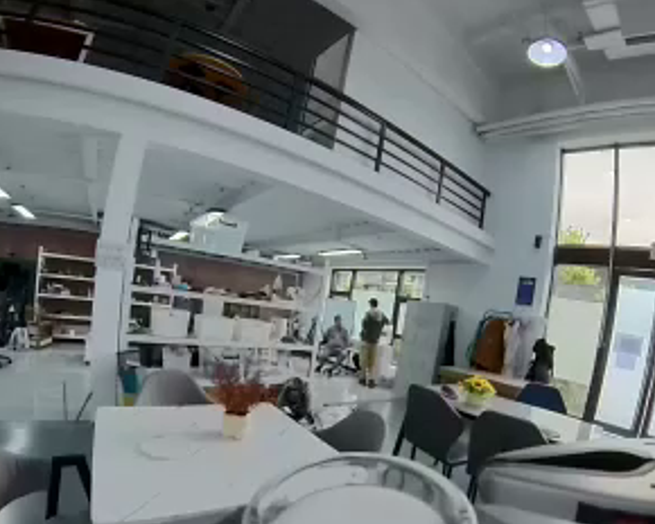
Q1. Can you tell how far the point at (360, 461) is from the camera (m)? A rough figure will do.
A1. 0.1

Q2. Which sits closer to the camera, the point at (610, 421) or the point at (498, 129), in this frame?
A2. point at (610, 421)

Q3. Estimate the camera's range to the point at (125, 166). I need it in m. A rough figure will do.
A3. 2.5

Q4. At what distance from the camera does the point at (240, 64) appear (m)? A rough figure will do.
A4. 3.3

